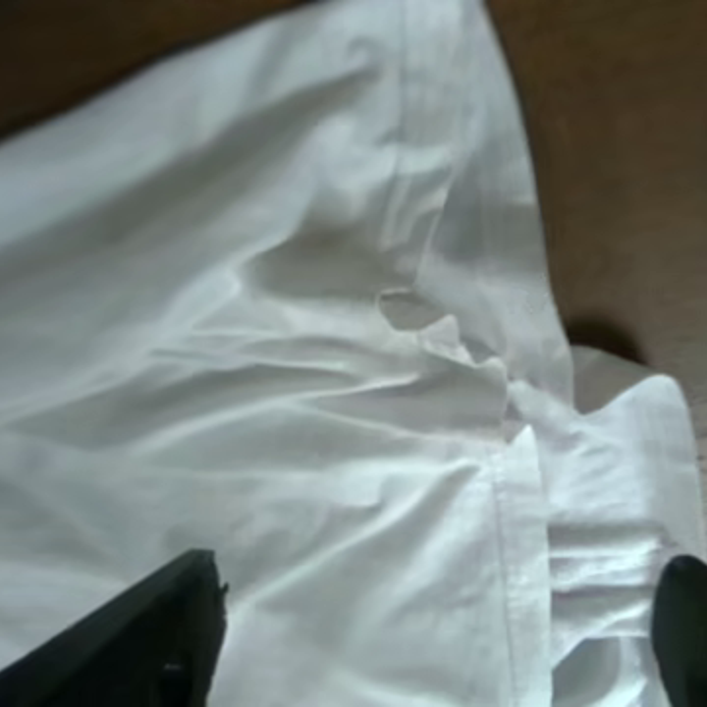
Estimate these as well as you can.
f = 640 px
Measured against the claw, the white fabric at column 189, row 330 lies left.
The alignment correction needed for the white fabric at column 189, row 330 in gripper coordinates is 3.8 in to the left and 1.0 in down.
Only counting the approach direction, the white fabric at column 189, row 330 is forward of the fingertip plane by 6.1 in.
